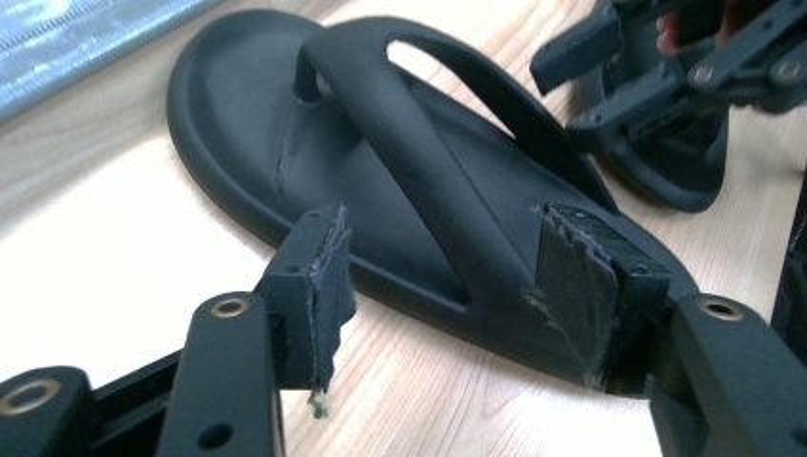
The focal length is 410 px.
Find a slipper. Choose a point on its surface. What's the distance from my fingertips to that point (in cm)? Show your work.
Where the fingertips would meet: at (440, 235), depth ≈ 11.2 cm
Slipper: at (309, 128), depth ≈ 18.9 cm
Forward = object depth − fingertip depth = 18.9 − 11.2 = 7.7 cm
Right of the fingertips ≈ -5.3 cm
Down from the fingertips ≈ -4.8 cm
Straight-line distance = √(forward² + right² + down²) = √(7.7² + (-5.3)² + (-4.8)²) = 10.5 cm
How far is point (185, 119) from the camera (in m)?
0.176
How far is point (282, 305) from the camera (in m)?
0.073
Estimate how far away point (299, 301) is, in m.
0.073
